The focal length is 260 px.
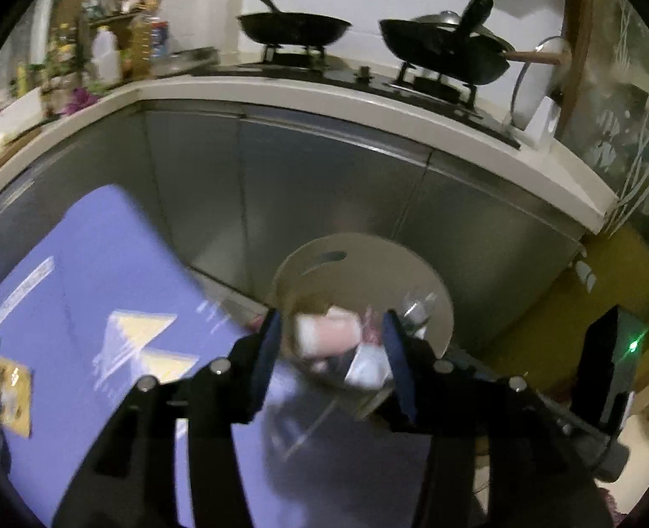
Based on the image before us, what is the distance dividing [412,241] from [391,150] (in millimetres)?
181

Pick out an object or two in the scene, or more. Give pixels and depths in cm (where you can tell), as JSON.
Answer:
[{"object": "round bin", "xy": [437, 301], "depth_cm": 31.1}, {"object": "blue desk", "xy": [95, 310]}]

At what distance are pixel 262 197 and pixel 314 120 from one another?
22.5cm

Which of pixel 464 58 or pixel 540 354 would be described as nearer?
pixel 464 58

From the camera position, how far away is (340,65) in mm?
638

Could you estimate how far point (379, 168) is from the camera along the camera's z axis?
420 mm

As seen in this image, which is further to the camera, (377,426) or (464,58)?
(464,58)

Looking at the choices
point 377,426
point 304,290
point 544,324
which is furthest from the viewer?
point 544,324

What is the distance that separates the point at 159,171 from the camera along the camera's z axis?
2.114 ft

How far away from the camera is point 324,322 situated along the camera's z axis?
335mm

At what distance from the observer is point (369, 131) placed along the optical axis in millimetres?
383

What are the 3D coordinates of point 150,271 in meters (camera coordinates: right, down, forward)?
(-0.182, 0.009, 0.227)

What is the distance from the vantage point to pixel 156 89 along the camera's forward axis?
0.44 meters

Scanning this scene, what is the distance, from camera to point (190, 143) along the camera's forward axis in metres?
0.54

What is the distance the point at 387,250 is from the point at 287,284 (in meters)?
0.15

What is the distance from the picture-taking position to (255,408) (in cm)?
7.6

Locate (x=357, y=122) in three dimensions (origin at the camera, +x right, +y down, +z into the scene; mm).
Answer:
(53, -232, 381)

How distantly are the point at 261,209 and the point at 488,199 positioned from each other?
482mm
